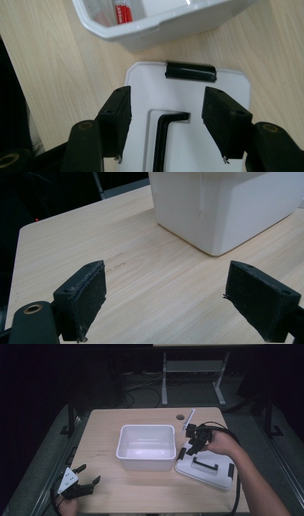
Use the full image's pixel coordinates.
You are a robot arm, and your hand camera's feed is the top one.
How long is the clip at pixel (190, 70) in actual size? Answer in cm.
7.0 cm
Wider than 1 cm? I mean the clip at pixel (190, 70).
Yes
